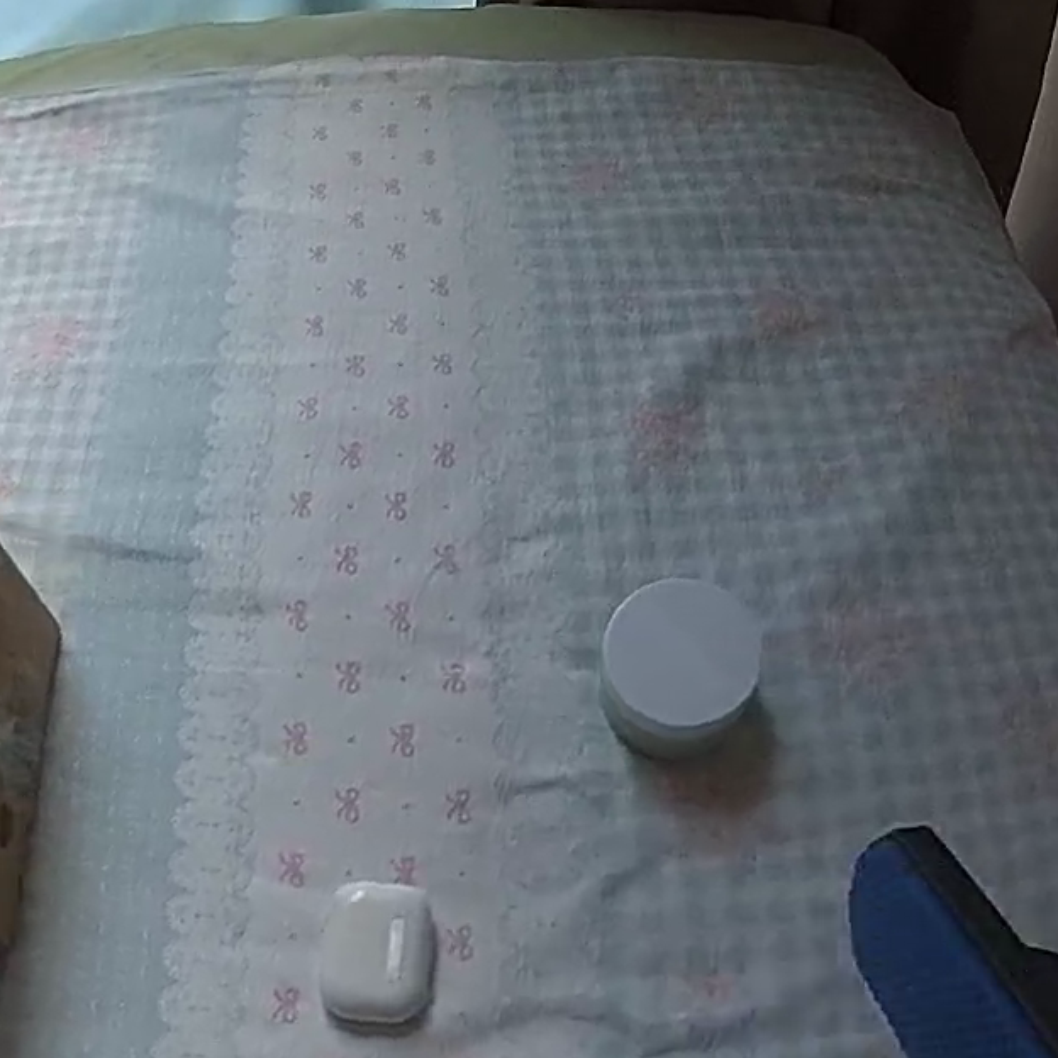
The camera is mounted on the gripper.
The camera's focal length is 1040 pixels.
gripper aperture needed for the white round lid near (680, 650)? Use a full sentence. The estimated width of the white round lid near (680, 650) is 0.066 meters.
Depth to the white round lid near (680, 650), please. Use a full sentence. Looking through the camera, the white round lid near (680, 650) is about 0.421 meters away.
